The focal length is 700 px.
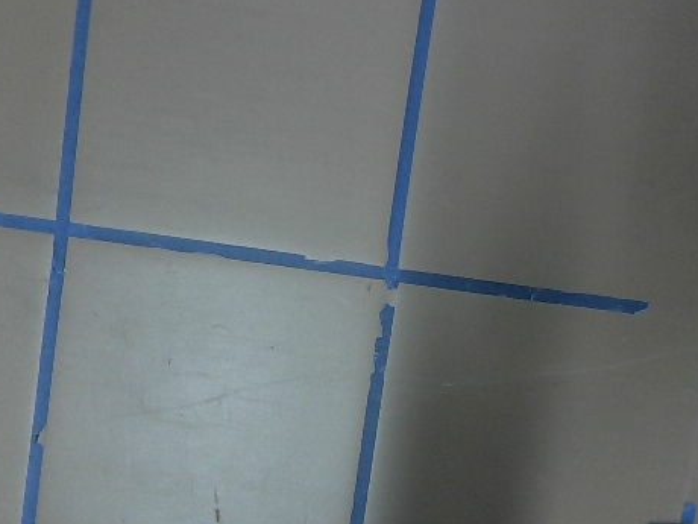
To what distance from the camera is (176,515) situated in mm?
517

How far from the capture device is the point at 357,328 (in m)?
0.506

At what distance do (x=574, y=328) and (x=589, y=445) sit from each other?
87mm

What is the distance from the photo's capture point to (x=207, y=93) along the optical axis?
50.4 cm

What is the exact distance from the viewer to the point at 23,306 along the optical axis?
515mm

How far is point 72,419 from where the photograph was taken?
0.517 m

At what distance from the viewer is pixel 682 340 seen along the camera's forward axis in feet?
1.628

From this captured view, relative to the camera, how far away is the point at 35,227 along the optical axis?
51.3 cm

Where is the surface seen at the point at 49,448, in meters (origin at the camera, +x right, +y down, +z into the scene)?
(-0.220, 0.137, 0.519)

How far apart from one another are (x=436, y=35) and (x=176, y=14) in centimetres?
18.2

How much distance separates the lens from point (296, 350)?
508mm

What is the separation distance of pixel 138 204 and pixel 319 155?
13.3 cm

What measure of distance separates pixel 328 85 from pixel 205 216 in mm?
127

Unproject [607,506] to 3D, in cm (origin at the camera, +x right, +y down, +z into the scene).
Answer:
(18.9, 17.9, 50.3)

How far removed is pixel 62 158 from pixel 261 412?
23.0cm

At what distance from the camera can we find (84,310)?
514mm

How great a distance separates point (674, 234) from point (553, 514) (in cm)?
22.0

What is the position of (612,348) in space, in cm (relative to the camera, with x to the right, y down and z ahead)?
(18.9, 6.2, 49.9)
